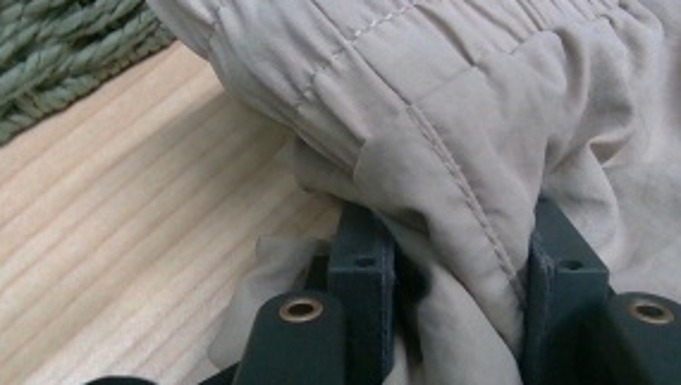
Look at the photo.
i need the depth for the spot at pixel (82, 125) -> 13.6cm or so.
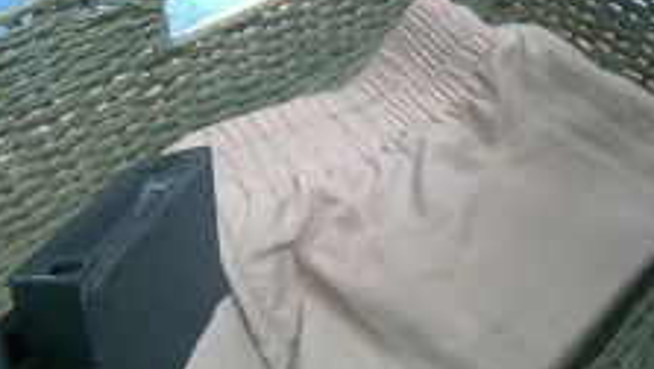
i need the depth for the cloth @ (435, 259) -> 25.7cm or so.
